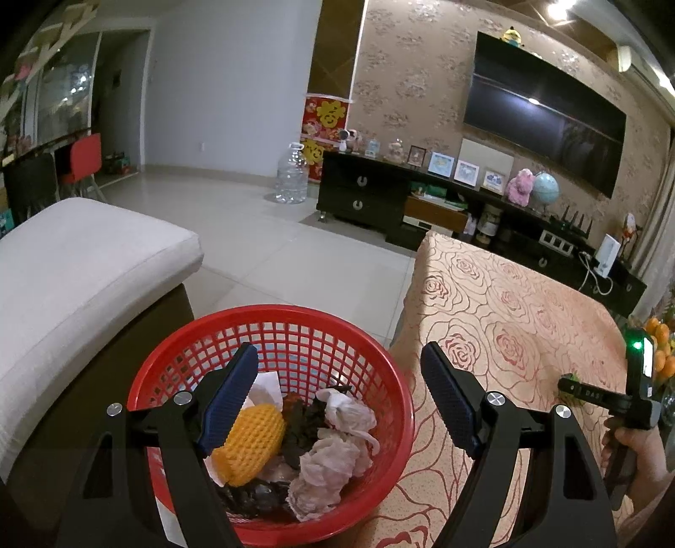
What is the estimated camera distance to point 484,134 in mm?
1306

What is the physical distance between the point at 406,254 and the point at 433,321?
1089mm

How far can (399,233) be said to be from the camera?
1436 mm

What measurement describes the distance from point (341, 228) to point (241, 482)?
1479 mm

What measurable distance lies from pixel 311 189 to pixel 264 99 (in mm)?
899

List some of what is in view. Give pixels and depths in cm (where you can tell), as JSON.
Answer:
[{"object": "large water bottle", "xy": [291, 177]}, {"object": "yellow foam fruit net", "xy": [253, 439]}, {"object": "dark TV cabinet", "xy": [363, 198], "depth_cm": 139.5}, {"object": "red mesh basket", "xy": [270, 312]}, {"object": "white seat cushion", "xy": [85, 261]}]

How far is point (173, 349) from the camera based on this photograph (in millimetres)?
188

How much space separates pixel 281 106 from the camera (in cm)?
168.3

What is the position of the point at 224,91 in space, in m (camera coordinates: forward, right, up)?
(1.735, -1.030, 1.712)

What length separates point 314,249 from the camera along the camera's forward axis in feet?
4.255

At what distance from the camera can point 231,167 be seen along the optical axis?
2.125m

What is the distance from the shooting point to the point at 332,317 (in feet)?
0.788

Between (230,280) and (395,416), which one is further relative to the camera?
(230,280)

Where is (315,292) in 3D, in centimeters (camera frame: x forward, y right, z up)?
(102.5, -8.8, -4.9)

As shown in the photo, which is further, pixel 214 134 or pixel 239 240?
pixel 214 134

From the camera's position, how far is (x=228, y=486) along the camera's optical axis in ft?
0.485

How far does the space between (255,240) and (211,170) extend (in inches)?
58.89

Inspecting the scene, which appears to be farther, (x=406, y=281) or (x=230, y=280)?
(x=406, y=281)
